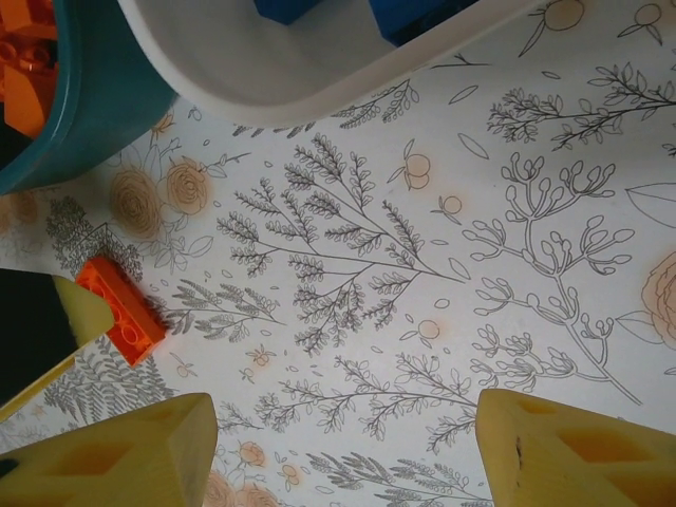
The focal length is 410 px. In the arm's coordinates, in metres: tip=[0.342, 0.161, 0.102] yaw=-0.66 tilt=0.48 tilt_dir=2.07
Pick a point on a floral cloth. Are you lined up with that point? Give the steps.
Floral cloth: at (435, 243)
Where the gripper would land: (435, 288)
Error right in the image ≈ -0.001 m
Error up in the image ≈ 0.019 m
Image right, in the arm's axes = (cos(yaw), sin(yaw)) = (cos(-0.66), sin(-0.66)) = (0.790, -0.613)
Image up, in the arm's axes = (-sin(yaw), cos(yaw)) = (0.613, 0.790)
Move = error right * image right + error up * image up = -0.001 * (0.790, -0.613) + 0.019 * (0.613, 0.790) = (0.011, 0.016) m
Goal = tip + move = (0.342, 0.161) + (0.011, 0.016) = (0.353, 0.177) m
Distance to move = sqrt(0.011^2 + 0.016^2) = 0.019 m
Lined up (within 0.02 m)? 0.019 < 0.02, so yes
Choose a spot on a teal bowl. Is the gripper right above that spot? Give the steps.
Teal bowl: at (111, 95)
Where the gripper would land: (435, 288)
Error right in the image ≈ -0.125 m
Error up in the image ≈ 0.081 m
Image right, in the arm's axes = (cos(yaw), sin(yaw)) = (cos(-0.66), sin(-0.66)) = (0.790, -0.613)
Image up, in the arm's axes = (-sin(yaw), cos(yaw)) = (0.613, 0.790)
Move = error right * image right + error up * image up = -0.125 * (0.790, -0.613) + 0.081 * (0.613, 0.790) = (-0.049, 0.141) m
Goal = tip + move = (0.342, 0.161) + (-0.049, 0.141) = (0.293, 0.302) m
Distance to move = sqrt((-0.049)^2 + 0.141^2) = 0.149 m
Lined up (within 0.02 m)? 0.149 >= 0.02, so no
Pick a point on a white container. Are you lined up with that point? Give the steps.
White container: at (249, 69)
Where the gripper would land: (435, 288)
Error right in the image ≈ -0.054 m
Error up in the image ≈ 0.083 m
Image right, in the arm's axes = (cos(yaw), sin(yaw)) = (cos(-0.66), sin(-0.66)) = (0.790, -0.613)
Image up, in the arm's axes = (-sin(yaw), cos(yaw)) = (0.613, 0.790)
Move = error right * image right + error up * image up = -0.054 * (0.790, -0.613) + 0.083 * (0.613, 0.790) = (0.008, 0.099) m
Goal = tip + move = (0.342, 0.161) + (0.008, 0.099) = (0.350, 0.260) m
Distance to move = sqrt(0.008^2 + 0.099^2) = 0.099 m
Lined up (within 0.02 m)? 0.099 >= 0.02, so no
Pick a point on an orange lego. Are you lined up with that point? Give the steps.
Orange lego: at (137, 332)
Where the gripper would land: (435, 288)
Error right in the image ≈ -0.170 m
Error up in the image ≈ -0.045 m
Image right, in the arm's axes = (cos(yaw), sin(yaw)) = (cos(-0.66), sin(-0.66)) = (0.790, -0.613)
Image up, in the arm's axes = (-sin(yaw), cos(yaw)) = (0.613, 0.790)
Move = error right * image right + error up * image up = -0.170 * (0.790, -0.613) + (-0.045) * (0.613, 0.790) = (-0.162, 0.069) m
Goal = tip + move = (0.342, 0.161) + (-0.162, 0.069) = (0.180, 0.230) m
Distance to move = sqrt((-0.162)^2 + 0.069^2) = 0.176 m
Lined up (within 0.02 m)? 0.176 >= 0.02, so no
